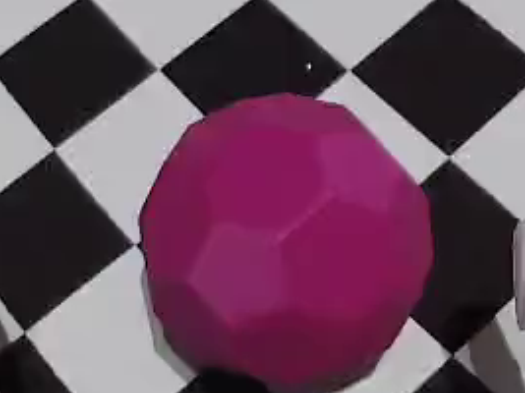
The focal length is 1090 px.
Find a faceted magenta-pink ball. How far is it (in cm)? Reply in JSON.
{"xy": [286, 224], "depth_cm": 10.8}
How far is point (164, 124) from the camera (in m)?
0.150
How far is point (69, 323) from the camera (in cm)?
13.3
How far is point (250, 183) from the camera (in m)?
0.110
